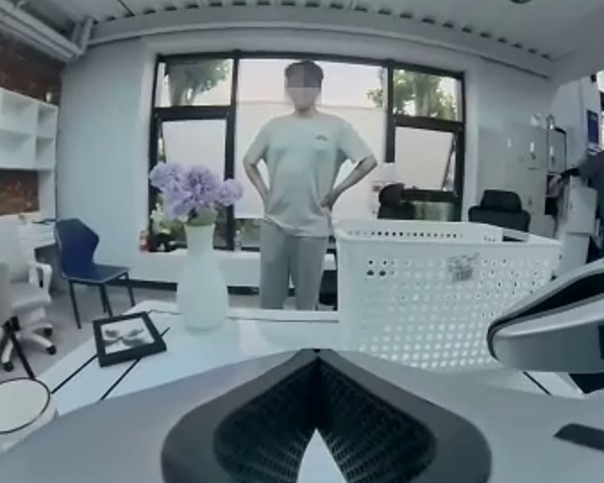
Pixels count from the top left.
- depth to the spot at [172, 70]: 2579 millimetres
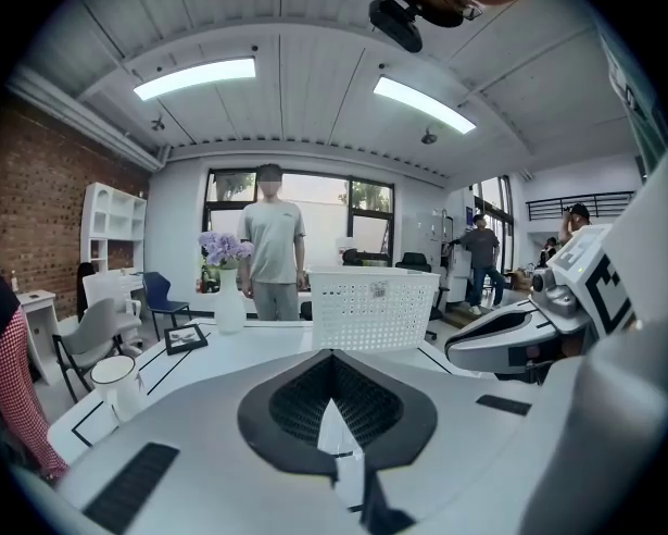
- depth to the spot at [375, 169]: 2747 millimetres
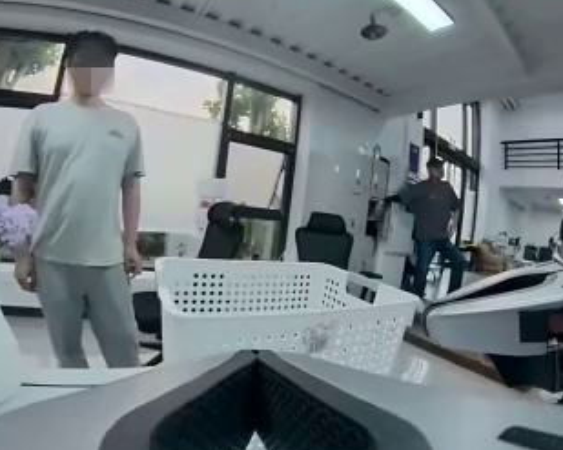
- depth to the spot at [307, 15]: 2143 millimetres
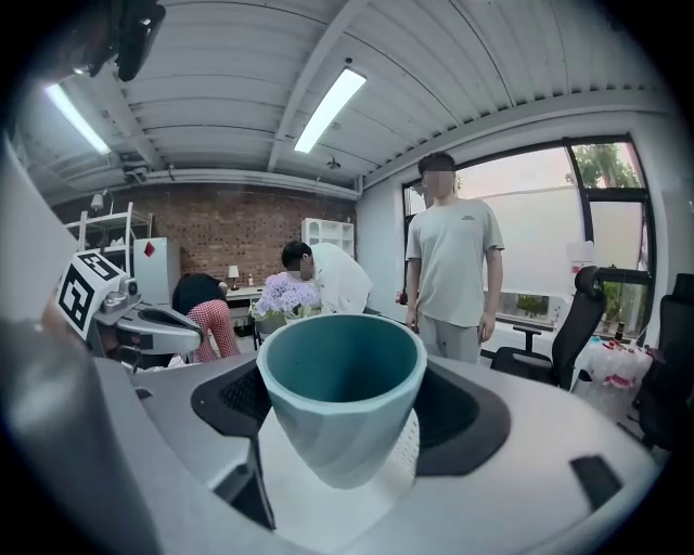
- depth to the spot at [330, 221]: 2983 millimetres
